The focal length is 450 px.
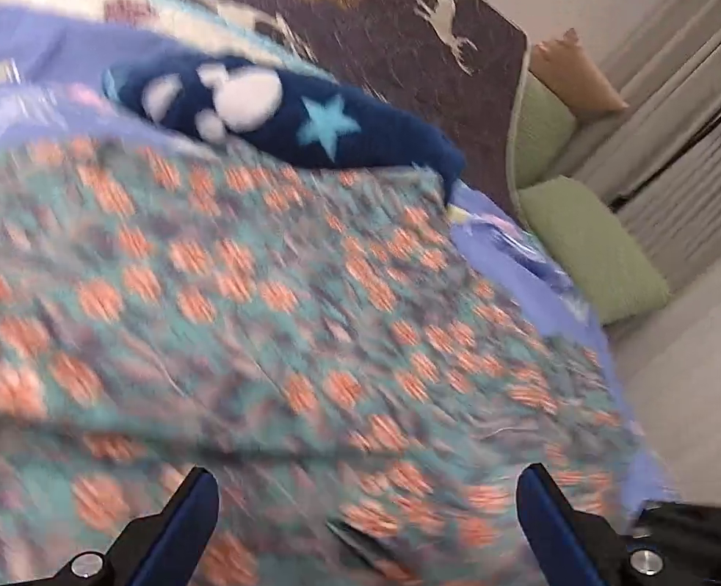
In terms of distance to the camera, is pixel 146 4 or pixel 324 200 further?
pixel 146 4

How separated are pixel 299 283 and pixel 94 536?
0.541 ft

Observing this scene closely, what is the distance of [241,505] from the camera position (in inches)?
5.37

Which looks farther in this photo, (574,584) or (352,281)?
(352,281)

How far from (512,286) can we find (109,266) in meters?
0.381

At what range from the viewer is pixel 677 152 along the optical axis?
1183 millimetres

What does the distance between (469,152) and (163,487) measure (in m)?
1.108

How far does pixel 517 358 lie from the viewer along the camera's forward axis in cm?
33.6

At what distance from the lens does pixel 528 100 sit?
1256 mm

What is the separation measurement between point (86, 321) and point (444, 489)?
0.568 feet

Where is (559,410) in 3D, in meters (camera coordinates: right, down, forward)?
(0.158, 0.089, 0.326)

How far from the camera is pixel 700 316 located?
3.450 feet

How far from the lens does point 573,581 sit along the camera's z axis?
0.220ft

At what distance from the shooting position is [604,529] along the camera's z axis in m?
0.074

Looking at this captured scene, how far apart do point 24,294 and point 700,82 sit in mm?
1775

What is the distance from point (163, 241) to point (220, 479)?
0.382 feet

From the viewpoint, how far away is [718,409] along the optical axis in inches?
37.62

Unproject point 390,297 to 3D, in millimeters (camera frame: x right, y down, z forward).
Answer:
(19, 2, 286)

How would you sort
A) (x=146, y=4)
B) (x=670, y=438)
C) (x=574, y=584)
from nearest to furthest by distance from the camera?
(x=574, y=584) < (x=146, y=4) < (x=670, y=438)

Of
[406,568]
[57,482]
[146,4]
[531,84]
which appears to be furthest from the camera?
[531,84]

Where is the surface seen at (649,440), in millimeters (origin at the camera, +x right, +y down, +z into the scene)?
(862, 412, 1099)

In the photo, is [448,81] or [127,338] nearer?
[127,338]

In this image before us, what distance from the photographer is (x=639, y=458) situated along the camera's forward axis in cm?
40.2
